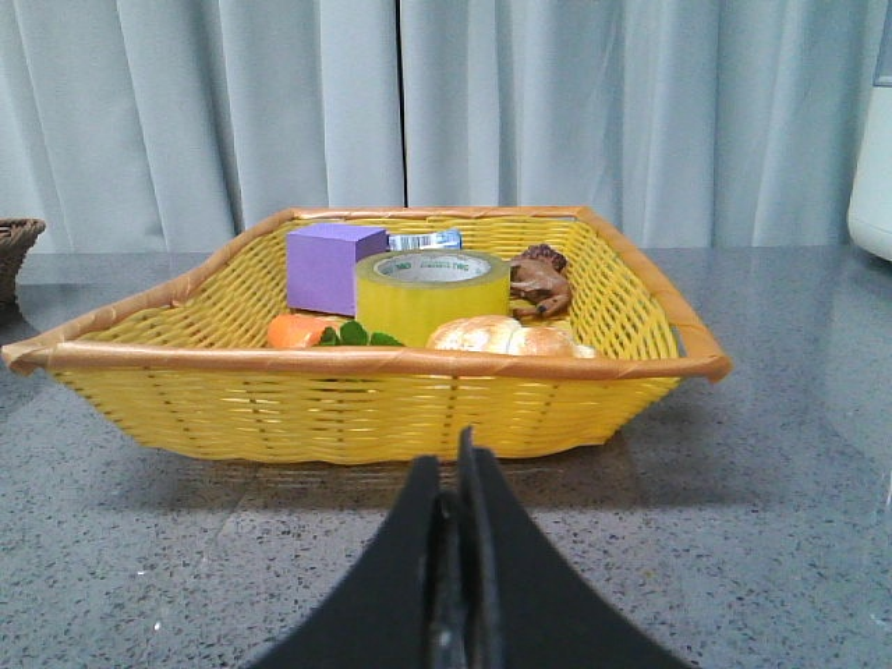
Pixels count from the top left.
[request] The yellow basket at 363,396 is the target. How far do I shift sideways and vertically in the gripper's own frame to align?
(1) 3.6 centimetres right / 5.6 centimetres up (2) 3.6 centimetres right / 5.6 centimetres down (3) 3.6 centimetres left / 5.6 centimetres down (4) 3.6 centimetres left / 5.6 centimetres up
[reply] 3
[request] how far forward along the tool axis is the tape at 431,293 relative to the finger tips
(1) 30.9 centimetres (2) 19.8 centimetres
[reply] 1
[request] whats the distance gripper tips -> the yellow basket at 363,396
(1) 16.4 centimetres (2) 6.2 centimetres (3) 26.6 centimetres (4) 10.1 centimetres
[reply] 1
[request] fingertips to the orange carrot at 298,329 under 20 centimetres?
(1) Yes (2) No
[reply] 2
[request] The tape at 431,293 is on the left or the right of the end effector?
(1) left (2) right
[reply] 1
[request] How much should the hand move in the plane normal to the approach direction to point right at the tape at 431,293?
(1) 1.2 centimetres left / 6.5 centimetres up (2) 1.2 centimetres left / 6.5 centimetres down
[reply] 2
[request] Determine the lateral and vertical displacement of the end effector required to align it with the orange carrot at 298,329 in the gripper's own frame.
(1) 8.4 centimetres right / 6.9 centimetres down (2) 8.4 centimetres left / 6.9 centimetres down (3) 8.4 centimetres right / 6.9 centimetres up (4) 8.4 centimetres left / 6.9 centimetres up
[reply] 2
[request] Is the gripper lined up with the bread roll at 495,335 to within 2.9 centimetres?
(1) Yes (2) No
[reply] 2
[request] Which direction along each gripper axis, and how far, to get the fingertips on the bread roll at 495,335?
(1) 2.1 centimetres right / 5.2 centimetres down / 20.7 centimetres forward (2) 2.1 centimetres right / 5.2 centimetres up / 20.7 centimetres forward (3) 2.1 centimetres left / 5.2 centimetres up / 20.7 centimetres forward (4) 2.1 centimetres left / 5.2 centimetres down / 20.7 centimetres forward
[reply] 1
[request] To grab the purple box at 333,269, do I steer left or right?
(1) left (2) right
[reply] 1
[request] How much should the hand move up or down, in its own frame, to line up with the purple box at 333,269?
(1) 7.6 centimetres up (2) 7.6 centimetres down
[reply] 2
